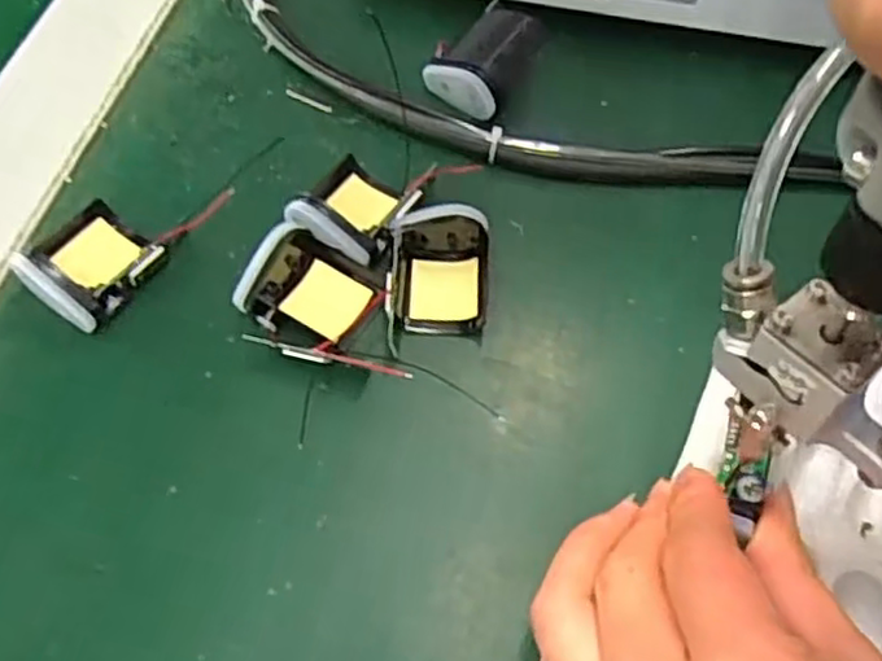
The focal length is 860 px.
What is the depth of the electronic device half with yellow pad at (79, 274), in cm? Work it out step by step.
Edges: (124, 224), (46, 306)
Actual size ≈ 4.0 cm
Size in pixels = √((124 - 46)² + (306 - 224)²) = 113 px
Depth = focal length · actual size / size in pixels = 860 · 4.0 / 113 = 30.4 cm
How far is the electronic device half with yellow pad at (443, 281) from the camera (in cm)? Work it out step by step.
Edges: (439, 203), (439, 336)
Actual size ≈ 4.7 cm
Size in pixels = 336 - 203 = 133 px
Depth = focal length · actual size / size in pixels = 860 · 4.7 / 133 = 30.4 cm
